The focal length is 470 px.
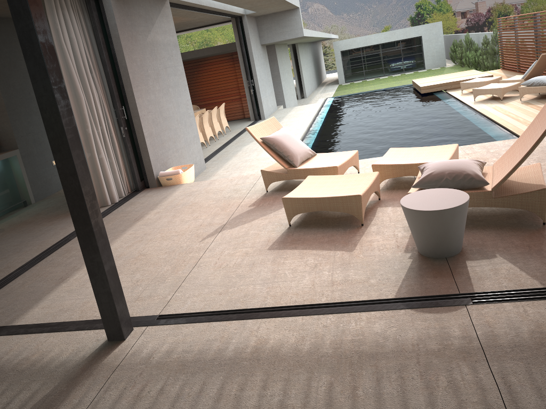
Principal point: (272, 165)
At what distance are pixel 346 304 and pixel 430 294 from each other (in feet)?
1.70

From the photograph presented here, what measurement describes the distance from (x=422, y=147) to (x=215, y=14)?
8.50 meters

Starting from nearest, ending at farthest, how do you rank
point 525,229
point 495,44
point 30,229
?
point 525,229, point 30,229, point 495,44

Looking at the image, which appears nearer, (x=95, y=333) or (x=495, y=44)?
(x=95, y=333)

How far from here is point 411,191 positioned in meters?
3.95

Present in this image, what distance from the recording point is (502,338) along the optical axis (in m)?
2.36

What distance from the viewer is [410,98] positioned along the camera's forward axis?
1362cm

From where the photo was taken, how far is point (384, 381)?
2.23 m

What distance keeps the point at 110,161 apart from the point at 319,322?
4788 millimetres

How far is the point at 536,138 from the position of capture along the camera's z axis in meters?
3.51

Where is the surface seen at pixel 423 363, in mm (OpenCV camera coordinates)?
(733, 969, 2292)

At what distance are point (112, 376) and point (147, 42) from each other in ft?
19.4

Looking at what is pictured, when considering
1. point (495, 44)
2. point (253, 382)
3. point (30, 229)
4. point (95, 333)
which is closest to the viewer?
point (253, 382)

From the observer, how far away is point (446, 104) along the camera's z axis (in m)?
11.6

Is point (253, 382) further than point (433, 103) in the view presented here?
No

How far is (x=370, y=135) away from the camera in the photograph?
31.3 ft

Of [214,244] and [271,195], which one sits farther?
[271,195]

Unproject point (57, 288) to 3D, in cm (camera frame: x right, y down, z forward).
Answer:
(-187, 107, 409)

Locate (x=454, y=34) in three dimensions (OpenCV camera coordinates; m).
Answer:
(12.03, -8.66, 31.32)

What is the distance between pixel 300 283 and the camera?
3.36 metres

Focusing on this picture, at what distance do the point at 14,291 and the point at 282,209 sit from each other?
264cm

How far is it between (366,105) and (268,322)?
1168cm

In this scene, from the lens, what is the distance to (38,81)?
266cm
